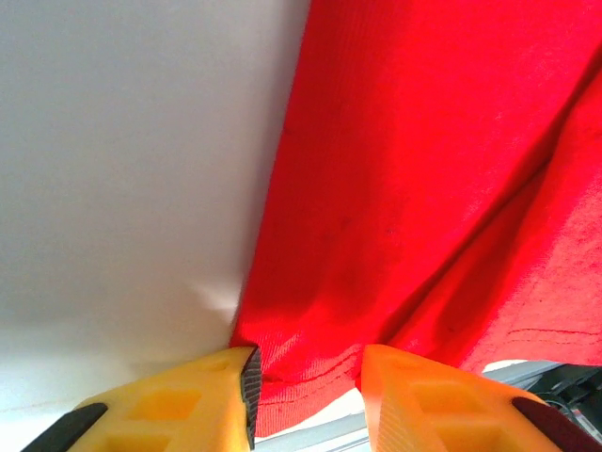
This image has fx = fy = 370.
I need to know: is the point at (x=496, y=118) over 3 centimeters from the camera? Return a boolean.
true
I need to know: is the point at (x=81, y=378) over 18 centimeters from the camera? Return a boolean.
false
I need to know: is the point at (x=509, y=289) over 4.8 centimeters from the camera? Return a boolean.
true
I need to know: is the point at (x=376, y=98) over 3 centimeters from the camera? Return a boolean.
true
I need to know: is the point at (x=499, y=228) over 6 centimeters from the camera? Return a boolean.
true
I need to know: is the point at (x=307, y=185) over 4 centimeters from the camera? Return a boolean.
true
